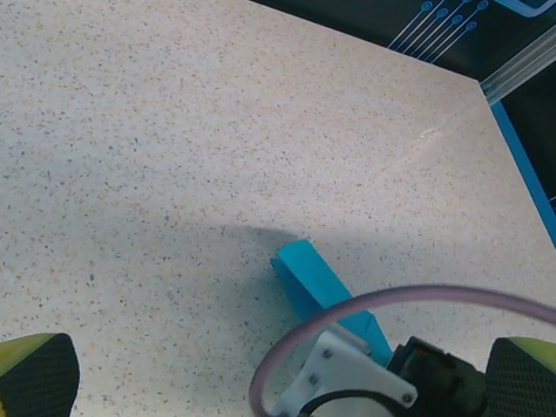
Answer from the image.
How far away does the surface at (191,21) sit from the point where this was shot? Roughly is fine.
22 inches
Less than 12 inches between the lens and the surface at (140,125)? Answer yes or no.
no
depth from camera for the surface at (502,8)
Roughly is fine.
30 inches
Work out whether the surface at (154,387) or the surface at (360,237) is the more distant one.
the surface at (360,237)
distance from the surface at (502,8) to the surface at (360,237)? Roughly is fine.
20 inches
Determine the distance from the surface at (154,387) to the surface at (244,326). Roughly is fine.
4 inches
